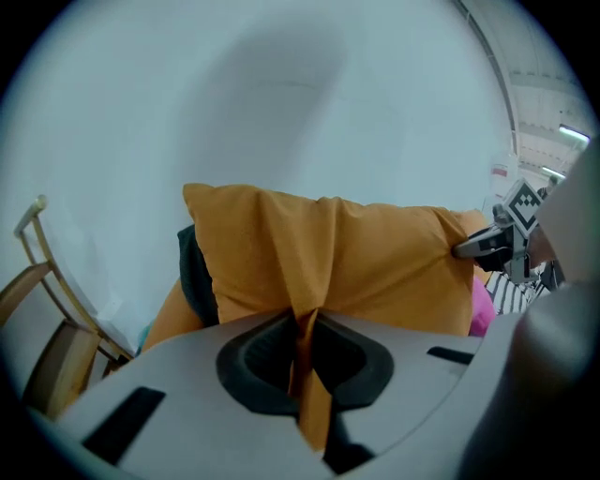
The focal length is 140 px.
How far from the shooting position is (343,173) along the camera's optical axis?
327mm

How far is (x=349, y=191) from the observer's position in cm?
35.0

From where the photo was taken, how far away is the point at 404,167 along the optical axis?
1.187 feet

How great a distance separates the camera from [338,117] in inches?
10.47

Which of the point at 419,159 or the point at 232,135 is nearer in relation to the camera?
the point at 232,135

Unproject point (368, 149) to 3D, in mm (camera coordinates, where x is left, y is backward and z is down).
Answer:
(-181, -314, -229)

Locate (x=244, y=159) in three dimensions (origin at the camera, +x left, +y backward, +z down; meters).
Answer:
(0.113, -0.261, -0.160)

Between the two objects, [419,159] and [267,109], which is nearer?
[267,109]

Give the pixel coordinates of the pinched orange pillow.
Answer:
[328,258]

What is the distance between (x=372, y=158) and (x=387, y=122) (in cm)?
12.4

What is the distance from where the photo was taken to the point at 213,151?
23.6cm

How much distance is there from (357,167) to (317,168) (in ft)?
0.367

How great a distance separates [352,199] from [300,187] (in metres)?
0.149

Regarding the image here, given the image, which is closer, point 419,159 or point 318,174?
point 318,174

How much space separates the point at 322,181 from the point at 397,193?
0.871ft

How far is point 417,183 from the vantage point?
0.400 metres

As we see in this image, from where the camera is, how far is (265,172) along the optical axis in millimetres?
284

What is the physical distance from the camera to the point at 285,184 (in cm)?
30.5
